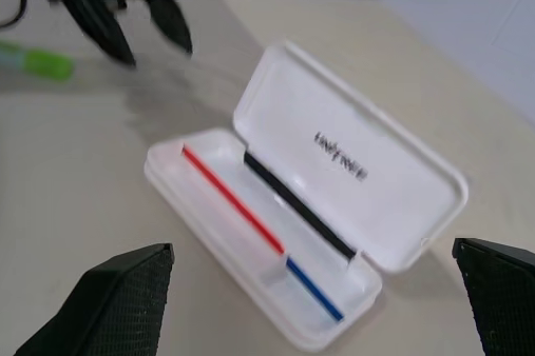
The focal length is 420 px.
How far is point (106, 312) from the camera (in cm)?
6.7
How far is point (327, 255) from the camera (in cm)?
32.3
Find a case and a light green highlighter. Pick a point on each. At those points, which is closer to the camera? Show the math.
Case: pixel (383, 192), depth ~ 30.8 cm
Light green highlighter: pixel (38, 62), depth ~ 39.1 cm
Depths: 30.8 < 39.1
Closer to the camera: case
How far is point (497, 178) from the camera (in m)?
0.483
